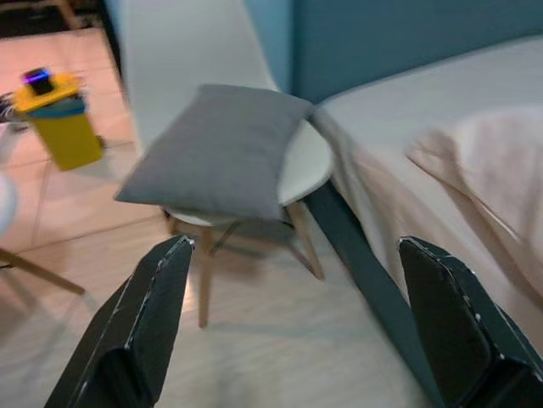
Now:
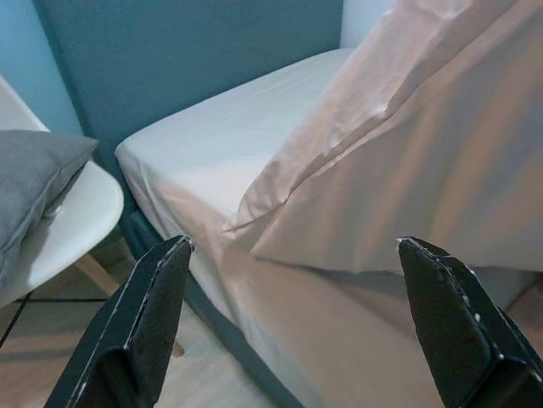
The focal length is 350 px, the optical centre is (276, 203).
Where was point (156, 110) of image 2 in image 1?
[352, 78]
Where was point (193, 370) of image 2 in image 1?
[329, 292]
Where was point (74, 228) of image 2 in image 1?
[298, 173]
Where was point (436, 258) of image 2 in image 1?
on the gripper
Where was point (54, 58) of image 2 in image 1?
[290, 25]
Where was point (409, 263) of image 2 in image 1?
on the gripper
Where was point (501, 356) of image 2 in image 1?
on the gripper
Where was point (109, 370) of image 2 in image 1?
on the gripper
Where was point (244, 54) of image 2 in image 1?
[443, 37]
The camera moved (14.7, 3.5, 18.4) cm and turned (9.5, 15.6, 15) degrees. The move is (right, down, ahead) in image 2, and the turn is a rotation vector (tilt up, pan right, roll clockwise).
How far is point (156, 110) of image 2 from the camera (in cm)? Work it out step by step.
Same point in image 1: (352, 78)
Lens distortion: small
Without the rotation = (352, 78) rotated by (-9.5, -15.6, -15) degrees = (230, 139)
Disparity in x = 230 - 156 = 74 px
Pixels from centre = 230 - 276 = -46 px
Depth = (focal length · move right - pixels from centre · move ahead) / disparity = (350 · 14.7 - (-46) · 18.4) / 74 = (5145 - (-846.4)) / 74 = 5991.4 / 74 = 81.0 cm
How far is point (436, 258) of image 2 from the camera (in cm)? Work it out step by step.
Same point in image 1: it moves with the camera, so can't triangulate
Depth by eye ≈ 9.2 cm
